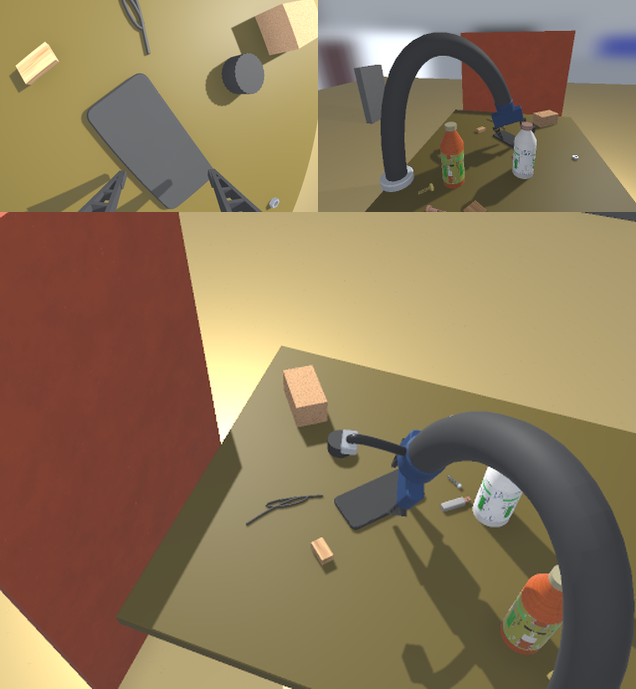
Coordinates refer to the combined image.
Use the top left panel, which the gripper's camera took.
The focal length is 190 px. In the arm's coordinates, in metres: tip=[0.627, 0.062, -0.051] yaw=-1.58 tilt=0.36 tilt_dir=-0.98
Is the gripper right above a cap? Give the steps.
Cap: pixel (243, 74)
Going straight down, the gripper lands at: (160, 166)
Error right in the picture ≈ 0.089 m
Error up in the picture ≈ 0.094 m
Picture right, in the arm's axes = (cos(yaw), sin(yaw)) = (cos(-1.58), sin(-1.58)) = (-0.009, -1.000)
Picture up, in the arm's axes = (-sin(yaw), cos(yaw)) = (1.000, -0.009)
Move = error right · picture right + error up · picture up = 0.089 · (-0.009, -1.000) + 0.094 · (1.000, -0.009) = (0.093, -0.090) m
New position = tip + move = (0.627, 0.062) + (0.093, -0.090) = (0.720, -0.028) m
Distance to move = √(0.093² + (-0.090)²) = 0.129 m
Lined up (within 0.02 m)? 0.129 ≥ 0.02, so no
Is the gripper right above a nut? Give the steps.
Nut: pixel (274, 202)
Going straight down, the gripper lands at: (160, 166)
Error right in the picture ≈ 0.188 m
Error up in the picture ≈ -0.107 m
Picture right, in the arm's axes = (cos(yaw), sin(yaw)) = (cos(-1.58), sin(-1.58)) = (-0.009, -1.000)
Picture up, in the arm's axes = (-sin(yaw), cos(yaw)) = (1.000, -0.009)
Move = error right · picture right + error up · picture up = 0.188 · (-0.009, -1.000) + (-0.107) · (1.000, -0.009) = (-0.109, -0.187) m
New position = tip + move = (0.627, 0.062) + (-0.109, -0.187) = (0.518, -0.125) m
Distance to move = √((-0.109)² + (-0.187)²) = 0.216 m
Lined up (within 0.02 m)? 0.216 ≥ 0.02, so no
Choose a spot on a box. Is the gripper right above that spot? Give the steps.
Box: pixel (290, 25)
Going straight down, the gripper lands at: (160, 166)
Error right in the picture ≈ 0.153 m
Error up in the picture ≈ 0.153 m
Picture right, in the arm's axes = (cos(yaw), sin(yaw)) = (cos(-1.58), sin(-1.58)) = (-0.009, -1.000)
Picture up, in the arm's axes = (-sin(yaw), cos(yaw)) = (1.000, -0.009)
Move = error right · picture right + error up · picture up = 0.153 · (-0.009, -1.000) + 0.153 · (1.000, -0.009) = (0.152, -0.154) m
New position = tip + move = (0.627, 0.062) + (0.152, -0.154) = (0.779, -0.092) m
Distance to move = √(0.152² + (-0.154)²) = 0.216 m
Lined up (within 0.02 m)? 0.216 ≥ 0.02, so no
